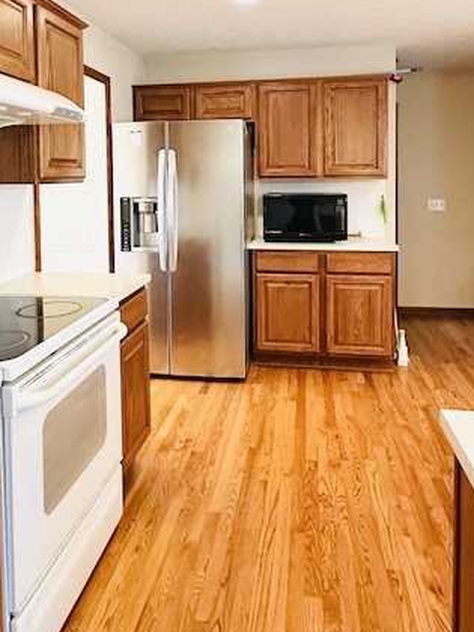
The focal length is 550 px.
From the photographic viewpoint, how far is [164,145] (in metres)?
3.53

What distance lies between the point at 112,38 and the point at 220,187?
1.30m

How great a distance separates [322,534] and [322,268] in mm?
1960

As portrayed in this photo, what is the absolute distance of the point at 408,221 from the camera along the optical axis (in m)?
5.23

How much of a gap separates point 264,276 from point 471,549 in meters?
2.90

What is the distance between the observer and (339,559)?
2261mm

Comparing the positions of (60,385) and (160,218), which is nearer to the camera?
(60,385)

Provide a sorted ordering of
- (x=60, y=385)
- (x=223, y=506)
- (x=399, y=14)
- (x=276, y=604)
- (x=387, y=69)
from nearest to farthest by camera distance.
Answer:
(x=60, y=385), (x=276, y=604), (x=223, y=506), (x=399, y=14), (x=387, y=69)

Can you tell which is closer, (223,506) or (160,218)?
(223,506)

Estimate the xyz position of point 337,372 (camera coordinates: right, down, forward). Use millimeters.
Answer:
(703, 347, 4124)

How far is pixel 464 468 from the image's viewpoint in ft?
3.73

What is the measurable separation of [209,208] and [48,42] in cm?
168

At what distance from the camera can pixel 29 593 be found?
1.67 m

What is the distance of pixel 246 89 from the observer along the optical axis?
3909 millimetres

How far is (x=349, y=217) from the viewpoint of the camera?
4.33 metres

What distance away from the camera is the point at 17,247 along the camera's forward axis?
2.56m

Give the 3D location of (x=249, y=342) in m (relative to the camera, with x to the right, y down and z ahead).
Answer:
(0.08, 0.15, 4.17)

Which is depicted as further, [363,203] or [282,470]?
[363,203]

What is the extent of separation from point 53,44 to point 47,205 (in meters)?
1.01

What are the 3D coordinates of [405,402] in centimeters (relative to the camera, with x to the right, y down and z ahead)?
(102, 48, 361)

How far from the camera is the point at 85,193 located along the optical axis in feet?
11.6

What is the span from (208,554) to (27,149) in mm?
1710

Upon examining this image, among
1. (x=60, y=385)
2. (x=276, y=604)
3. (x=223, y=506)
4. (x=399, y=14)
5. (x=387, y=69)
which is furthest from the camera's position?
(x=387, y=69)
